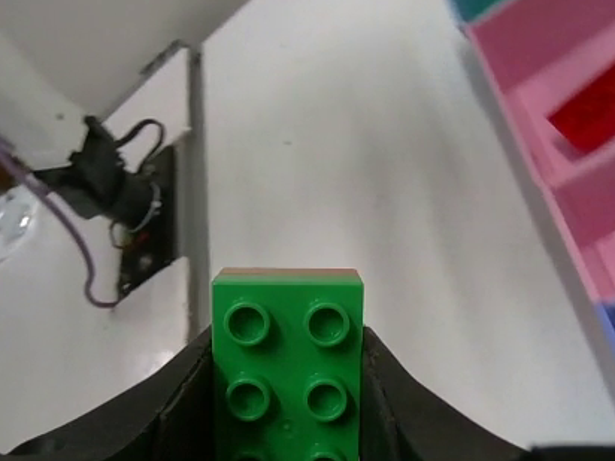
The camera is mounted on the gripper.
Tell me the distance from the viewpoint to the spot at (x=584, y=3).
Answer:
It's about 39.4 cm away.
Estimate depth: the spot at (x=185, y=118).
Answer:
Approximately 78.0 cm.
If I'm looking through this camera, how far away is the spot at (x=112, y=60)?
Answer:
The depth is 93.1 cm.
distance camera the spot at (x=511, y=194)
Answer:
About 40.6 cm.
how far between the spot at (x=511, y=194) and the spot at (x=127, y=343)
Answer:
About 43.3 cm, straight-line.
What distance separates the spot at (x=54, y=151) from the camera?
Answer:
Roughly 58.1 cm from the viewpoint.
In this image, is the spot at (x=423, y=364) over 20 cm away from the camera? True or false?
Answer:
True.
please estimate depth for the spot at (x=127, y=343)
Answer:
Approximately 63.3 cm.
